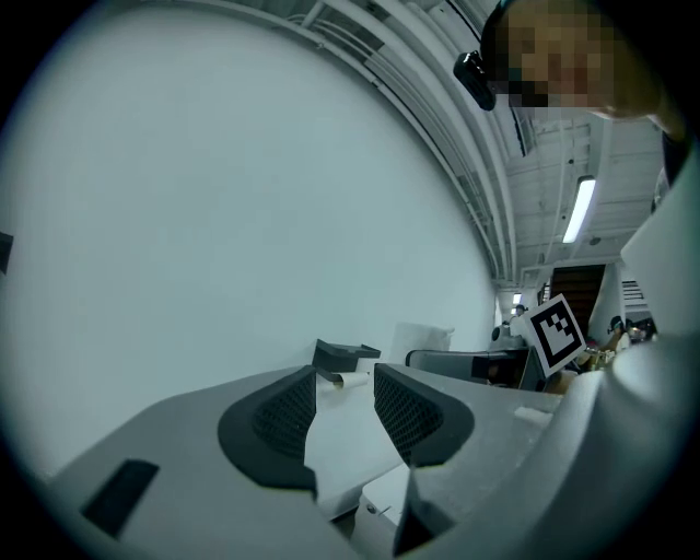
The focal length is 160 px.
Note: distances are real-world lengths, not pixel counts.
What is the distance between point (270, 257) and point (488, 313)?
3.864 m

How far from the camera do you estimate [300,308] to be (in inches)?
16.67

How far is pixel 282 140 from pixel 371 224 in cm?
42.8

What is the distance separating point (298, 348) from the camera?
409 millimetres

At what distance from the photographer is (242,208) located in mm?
341

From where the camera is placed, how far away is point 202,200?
283mm

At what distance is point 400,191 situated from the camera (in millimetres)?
795

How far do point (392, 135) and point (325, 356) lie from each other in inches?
49.16

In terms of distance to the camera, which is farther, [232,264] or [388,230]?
[388,230]

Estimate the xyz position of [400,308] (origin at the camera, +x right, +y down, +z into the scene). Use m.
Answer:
(0.228, 0.130, 0.710)

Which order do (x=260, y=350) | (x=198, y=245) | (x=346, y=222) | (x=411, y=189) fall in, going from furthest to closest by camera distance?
(x=411, y=189) → (x=346, y=222) → (x=260, y=350) → (x=198, y=245)

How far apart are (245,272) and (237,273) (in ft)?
0.058

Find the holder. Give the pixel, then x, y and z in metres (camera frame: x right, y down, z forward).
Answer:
(343, 353), at (-0.014, 0.183, 0.386)

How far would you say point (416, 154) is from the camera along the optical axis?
3.323ft

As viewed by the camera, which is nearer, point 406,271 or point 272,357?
point 272,357

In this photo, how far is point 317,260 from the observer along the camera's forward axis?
46.6cm

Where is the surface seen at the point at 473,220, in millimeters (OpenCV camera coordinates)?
(1745, -844, 1944)

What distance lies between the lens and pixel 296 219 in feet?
1.419
